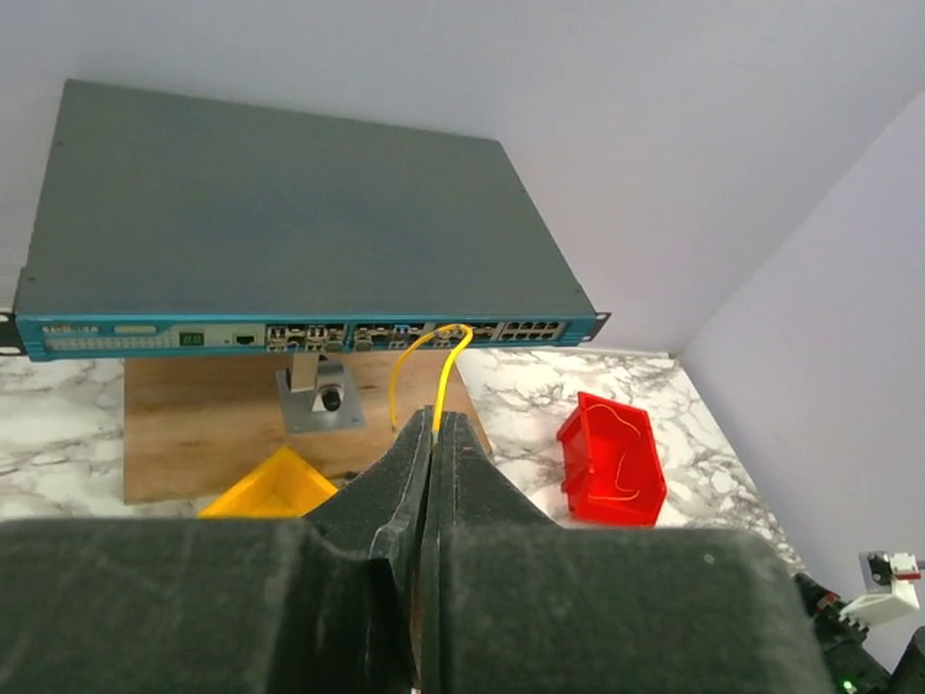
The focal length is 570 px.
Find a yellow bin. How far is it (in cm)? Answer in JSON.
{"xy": [284, 487], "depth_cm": 61.8}
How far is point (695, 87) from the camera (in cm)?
69.4
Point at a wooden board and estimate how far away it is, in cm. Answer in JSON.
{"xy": [204, 418], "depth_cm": 65.4}
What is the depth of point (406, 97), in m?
0.614
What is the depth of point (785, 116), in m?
0.763
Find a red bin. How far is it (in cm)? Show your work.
Location: (614, 480)
Edge pixels: (566, 464), (656, 454)
Span in pixels = √((656 − 566)² + (464 − 454)²) = 91 px
Actual span ≈ 13.1 cm
Distance = focal length × actual span ÷ span in pixels = 570 × 13.1 ÷ 91 = 82.1 cm
